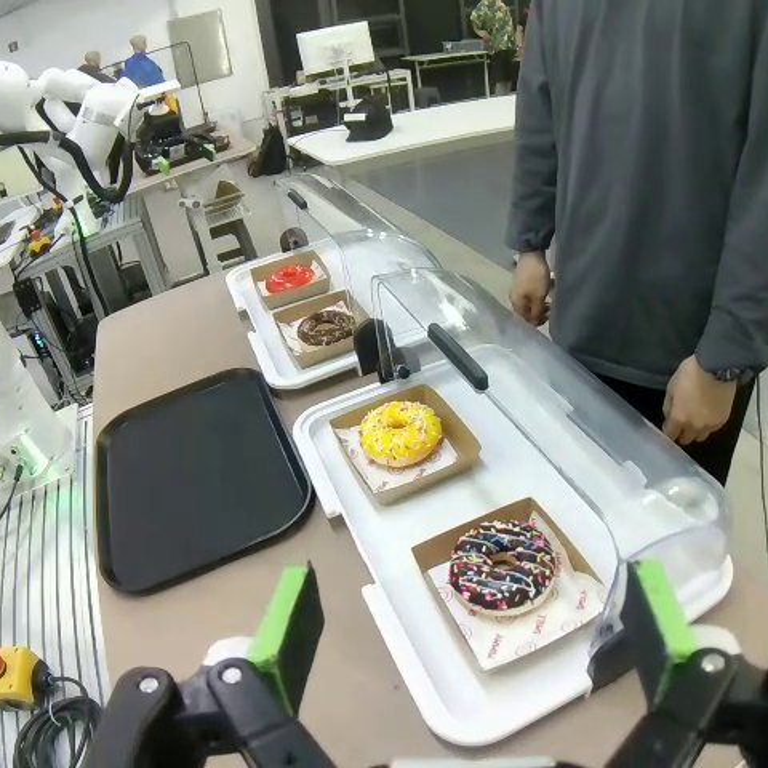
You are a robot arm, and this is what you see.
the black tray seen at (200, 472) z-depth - 660 mm
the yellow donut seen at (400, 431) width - 87 mm
